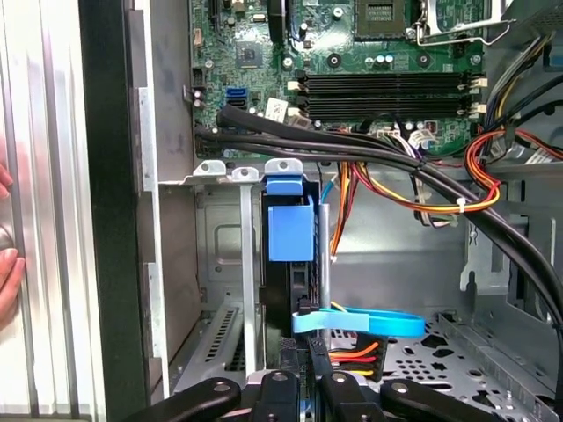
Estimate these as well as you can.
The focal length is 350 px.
How much distance separates the camera from the spot at pixel column 120, row 364? Answer in a sentence.
It's roughly 0.152 m from the lens.

Tell me: the disk located at column 289, row 232 or the spot at pixel column 416, row 128, which is nearer the camera? Answer in a sentence.
The disk located at column 289, row 232 is closer to the camera.

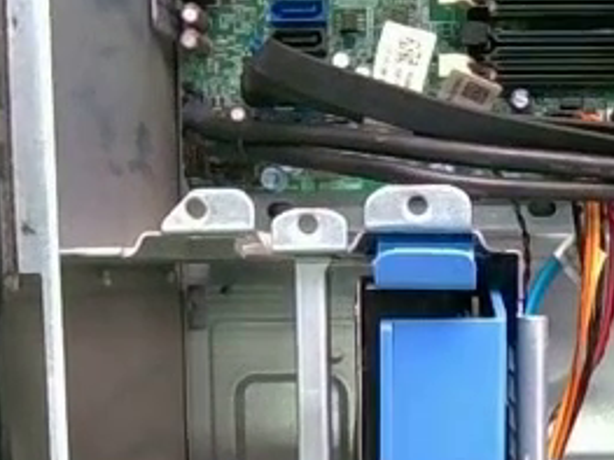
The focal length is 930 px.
How much distance separates the camera from the spot at pixel column 211, row 150? Answer in a sentence.
It's roughly 0.282 m from the lens.

Tell me: the disk located at column 444, row 398 or the spot at pixel column 517, row 136, which is nearer the camera? Answer in a sentence.
The disk located at column 444, row 398 is closer to the camera.

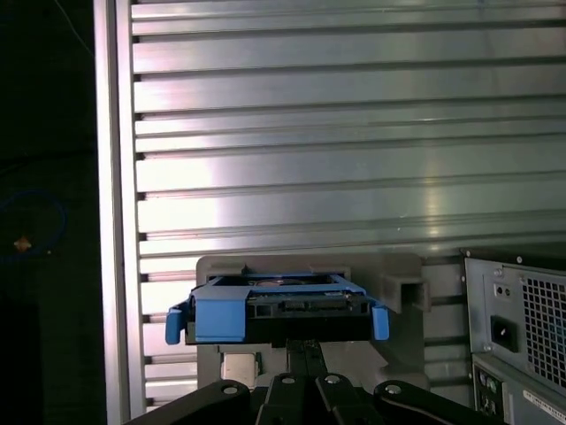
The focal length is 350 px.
How much distance separates the camera from the disk located at column 279, row 312? Answer in a sentence.
It's roughly 0.188 m from the lens.

Tell me: the spot at pixel column 523, row 311 or the spot at pixel column 191, row 122, which is nearer the camera? Answer in a sentence.
The spot at pixel column 523, row 311 is closer to the camera.

